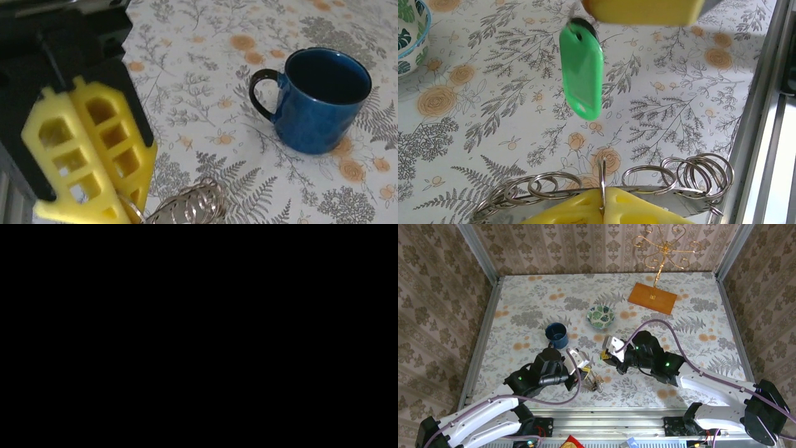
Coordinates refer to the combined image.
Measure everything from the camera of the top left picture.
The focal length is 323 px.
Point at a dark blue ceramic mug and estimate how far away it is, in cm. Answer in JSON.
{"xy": [316, 109], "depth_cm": 30.2}
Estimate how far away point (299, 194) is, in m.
0.33
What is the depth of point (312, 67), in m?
0.36
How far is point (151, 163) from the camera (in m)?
0.14
